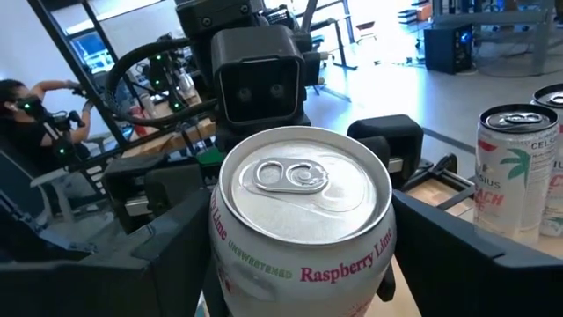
Prompt: will need to grip the lid near (305, 190), how wide is it
Response: 4.7 centimetres, roughly.

Prompt: Order the red-and-white canned beverage near (548, 96) and the lid near (305, 190) by distance to the camera: which is closest?
Response: Looks like the lid.

